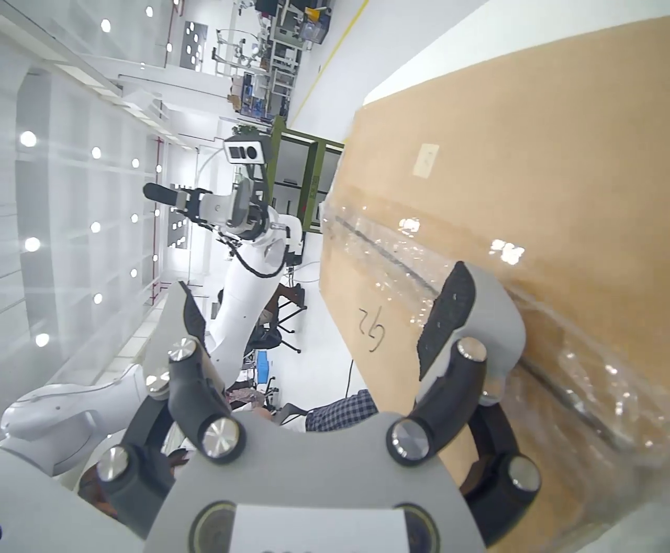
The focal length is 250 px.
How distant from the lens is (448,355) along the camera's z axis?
7.3cm

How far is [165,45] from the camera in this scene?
186.95 inches

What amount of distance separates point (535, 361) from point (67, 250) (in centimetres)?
566.7

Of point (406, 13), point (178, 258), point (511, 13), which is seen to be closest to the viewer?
point (511, 13)

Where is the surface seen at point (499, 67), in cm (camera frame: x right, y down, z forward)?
(8.7, -9.9, 11.3)

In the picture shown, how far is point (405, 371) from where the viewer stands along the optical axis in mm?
172

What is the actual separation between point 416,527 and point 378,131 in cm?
24.5

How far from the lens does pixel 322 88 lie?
330.3 centimetres

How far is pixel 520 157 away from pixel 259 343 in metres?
3.272

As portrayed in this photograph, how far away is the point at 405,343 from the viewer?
6.79 inches

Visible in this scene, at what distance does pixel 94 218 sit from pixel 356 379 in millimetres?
5278

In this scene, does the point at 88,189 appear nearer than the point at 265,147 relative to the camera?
No

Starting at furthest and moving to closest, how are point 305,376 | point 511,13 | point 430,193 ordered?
point 305,376
point 511,13
point 430,193

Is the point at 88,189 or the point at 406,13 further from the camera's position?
the point at 88,189

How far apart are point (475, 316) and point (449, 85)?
14.5 cm

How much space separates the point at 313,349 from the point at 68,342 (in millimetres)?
4375

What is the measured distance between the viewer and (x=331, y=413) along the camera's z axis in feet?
2.829

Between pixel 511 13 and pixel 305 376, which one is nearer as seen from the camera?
pixel 511 13

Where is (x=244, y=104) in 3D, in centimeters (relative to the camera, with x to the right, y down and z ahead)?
(-161.0, -327.8, 493.6)

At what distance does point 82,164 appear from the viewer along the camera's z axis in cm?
388.5

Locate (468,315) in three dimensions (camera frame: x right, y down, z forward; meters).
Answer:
(0.046, 0.015, 0.078)

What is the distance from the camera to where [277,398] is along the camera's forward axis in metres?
3.964

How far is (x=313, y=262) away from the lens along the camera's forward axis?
3.105 meters
